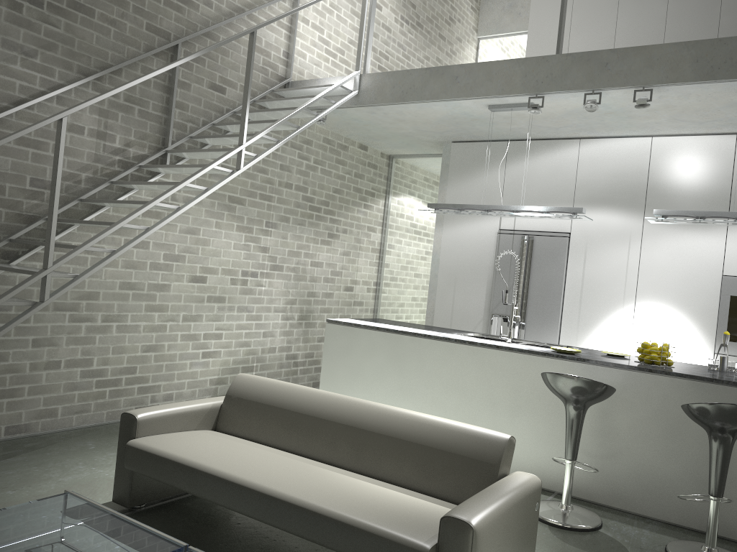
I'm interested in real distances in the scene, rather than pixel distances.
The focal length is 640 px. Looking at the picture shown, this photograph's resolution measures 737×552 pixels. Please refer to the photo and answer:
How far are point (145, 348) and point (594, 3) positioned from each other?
23.6 feet

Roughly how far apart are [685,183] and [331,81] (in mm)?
3470

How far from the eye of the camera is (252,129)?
567 centimetres

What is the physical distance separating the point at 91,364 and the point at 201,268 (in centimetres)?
131

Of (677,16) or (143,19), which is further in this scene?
(677,16)

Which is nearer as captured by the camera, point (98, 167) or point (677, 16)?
point (98, 167)

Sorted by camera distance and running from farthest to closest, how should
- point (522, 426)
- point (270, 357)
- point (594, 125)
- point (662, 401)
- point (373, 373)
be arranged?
1. point (270, 357)
2. point (594, 125)
3. point (373, 373)
4. point (522, 426)
5. point (662, 401)

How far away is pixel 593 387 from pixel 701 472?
3.15 feet

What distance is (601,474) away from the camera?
434 cm

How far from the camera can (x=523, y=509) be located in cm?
279

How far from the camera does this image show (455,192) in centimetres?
713

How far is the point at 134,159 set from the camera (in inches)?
202

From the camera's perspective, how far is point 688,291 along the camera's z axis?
19.1ft

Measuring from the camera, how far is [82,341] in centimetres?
489

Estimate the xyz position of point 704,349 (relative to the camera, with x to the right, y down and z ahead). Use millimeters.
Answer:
(3012, 662, 5726)

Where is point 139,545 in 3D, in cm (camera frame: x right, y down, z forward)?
(-90, 106, 250)

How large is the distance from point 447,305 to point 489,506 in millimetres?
4622

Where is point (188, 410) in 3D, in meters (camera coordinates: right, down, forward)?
(-1.04, 0.78, 3.71)

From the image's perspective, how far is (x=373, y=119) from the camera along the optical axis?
6.57 m

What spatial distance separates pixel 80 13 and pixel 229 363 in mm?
3275

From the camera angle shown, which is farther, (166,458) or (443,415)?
(443,415)

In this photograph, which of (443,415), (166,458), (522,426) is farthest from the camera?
(443,415)

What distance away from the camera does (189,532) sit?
3.27 m
